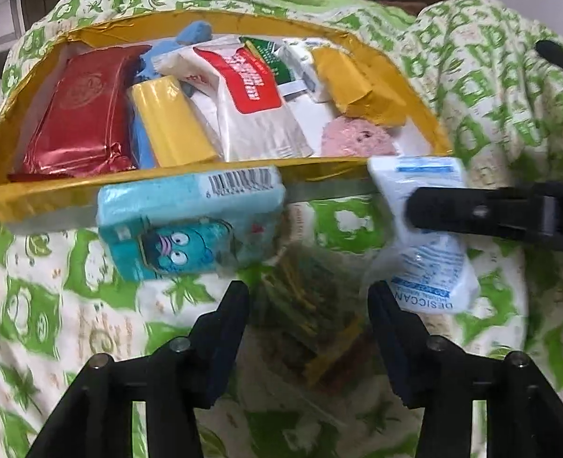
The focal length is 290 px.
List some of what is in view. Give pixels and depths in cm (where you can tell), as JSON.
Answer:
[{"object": "blue tissue pack", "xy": [190, 229], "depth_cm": 11.2}, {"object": "red foil pack", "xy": [81, 116], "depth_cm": 13.7}, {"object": "yellow bar", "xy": [171, 121], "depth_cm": 15.1}, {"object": "gold-rimmed tray", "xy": [53, 195]}, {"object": "green-and-white quilt", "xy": [29, 319]}]

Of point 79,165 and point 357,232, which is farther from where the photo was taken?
point 357,232

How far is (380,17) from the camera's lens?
31.0cm

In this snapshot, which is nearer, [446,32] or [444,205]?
[444,205]

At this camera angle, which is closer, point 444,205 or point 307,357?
point 444,205

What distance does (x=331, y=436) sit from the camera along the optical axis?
11.0 cm

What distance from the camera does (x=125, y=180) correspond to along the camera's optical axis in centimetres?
10.3

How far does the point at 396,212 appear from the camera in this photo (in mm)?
130

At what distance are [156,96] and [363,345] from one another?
0.611ft

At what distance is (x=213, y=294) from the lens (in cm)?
13.6

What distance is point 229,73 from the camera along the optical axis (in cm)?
15.0

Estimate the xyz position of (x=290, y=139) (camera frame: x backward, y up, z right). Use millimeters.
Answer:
(-175, 56, 5)

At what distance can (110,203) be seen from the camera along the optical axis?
92mm

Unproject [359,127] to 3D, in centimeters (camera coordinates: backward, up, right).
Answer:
(-17.4, 6.6, 5.0)

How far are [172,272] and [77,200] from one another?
2.25 inches

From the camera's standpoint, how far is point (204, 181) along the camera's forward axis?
10.4 cm

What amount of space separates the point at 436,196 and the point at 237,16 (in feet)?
0.780

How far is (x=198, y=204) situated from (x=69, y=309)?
95mm
